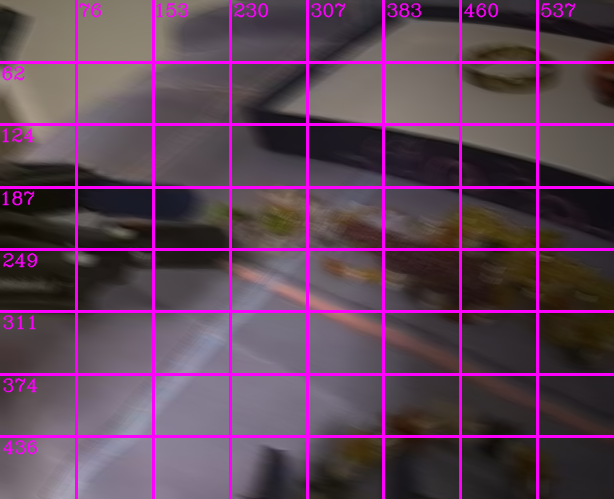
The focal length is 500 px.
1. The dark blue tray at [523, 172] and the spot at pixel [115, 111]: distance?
approx. 0.404 m
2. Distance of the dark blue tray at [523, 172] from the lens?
approx. 0.196 m
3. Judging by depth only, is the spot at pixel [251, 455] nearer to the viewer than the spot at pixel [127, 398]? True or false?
true
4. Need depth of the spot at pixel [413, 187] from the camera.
approx. 0.245 m
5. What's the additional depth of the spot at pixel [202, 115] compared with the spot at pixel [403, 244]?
approx. 0.177 m
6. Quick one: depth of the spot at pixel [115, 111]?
approx. 0.464 m
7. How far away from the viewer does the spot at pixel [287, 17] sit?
approx. 0.529 m
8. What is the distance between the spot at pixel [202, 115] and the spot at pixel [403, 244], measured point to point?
approx. 0.241 m
